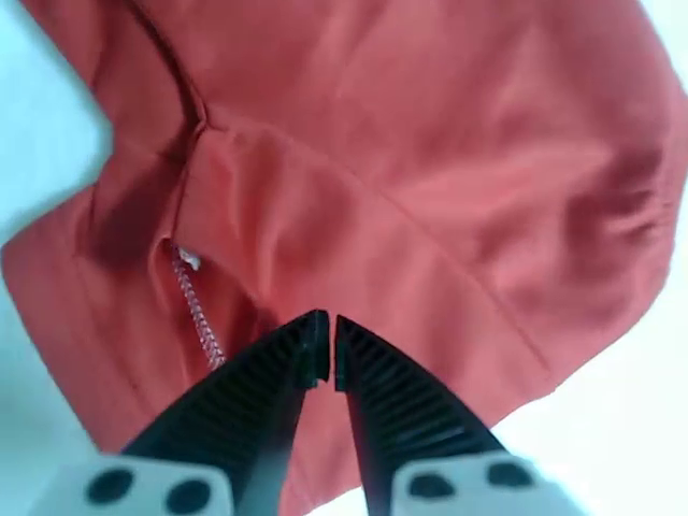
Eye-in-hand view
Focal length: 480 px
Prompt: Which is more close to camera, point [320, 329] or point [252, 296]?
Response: Point [320, 329]

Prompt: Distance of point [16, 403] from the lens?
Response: 13.4cm

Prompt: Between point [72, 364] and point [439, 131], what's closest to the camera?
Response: Point [72, 364]

